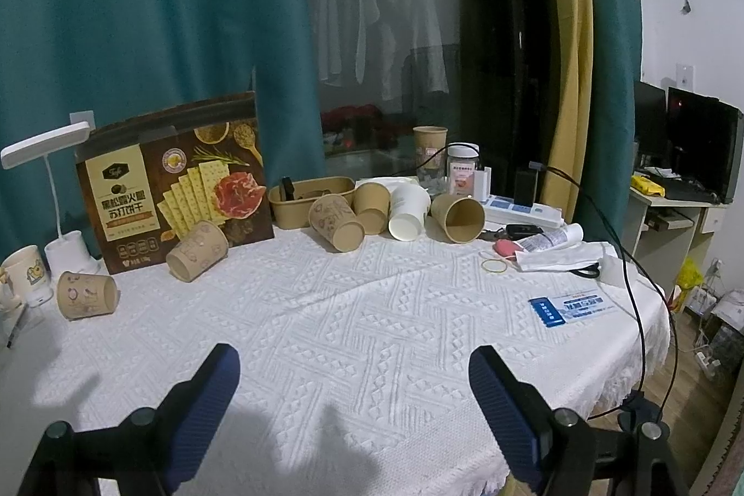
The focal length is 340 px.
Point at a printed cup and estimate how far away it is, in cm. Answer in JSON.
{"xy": [337, 223], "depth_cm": 50.4}
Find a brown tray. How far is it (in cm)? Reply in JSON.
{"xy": [292, 214], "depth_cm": 60.5}
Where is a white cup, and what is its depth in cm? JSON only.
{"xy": [409, 213], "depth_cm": 52.3}
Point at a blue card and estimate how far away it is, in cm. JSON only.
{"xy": [569, 312], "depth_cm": 34.7}
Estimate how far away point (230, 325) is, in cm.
38.5
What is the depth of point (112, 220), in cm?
47.3
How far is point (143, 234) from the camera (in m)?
0.51
